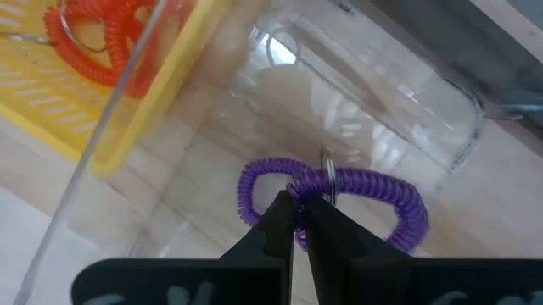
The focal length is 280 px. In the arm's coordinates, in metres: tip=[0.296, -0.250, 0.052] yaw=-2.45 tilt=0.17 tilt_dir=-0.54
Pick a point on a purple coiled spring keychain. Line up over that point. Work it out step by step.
Purple coiled spring keychain: at (361, 182)
Going straight down, the gripper lands at: (297, 167)
Offset right in the image ≈ 0.023 m
Offset up in the image ≈ 0.008 m (measured in the arm's xy plane; from this camera angle, the point appears below the landing spot)
Image right, in the arm's axes = (cos(yaw), sin(yaw)) = (cos(-2.45), sin(-2.45)) = (-0.770, -0.638)
Image up, in the arm's axes = (-sin(yaw), cos(yaw)) = (0.638, -0.770)
Move = offset right × image right + offset up × image up = 0.023 × (-0.770, -0.638) + 0.008 × (0.638, -0.770) = (-0.013, -0.021) m
New position = tip + move = (0.296, -0.250) + (-0.013, -0.021) = (0.283, -0.271) m
Distance to move = √((-0.013)² + (-0.021)²) = 0.025 m
Lined up before moving (within 0.02 m)? 0.025 ≥ 0.02, so no
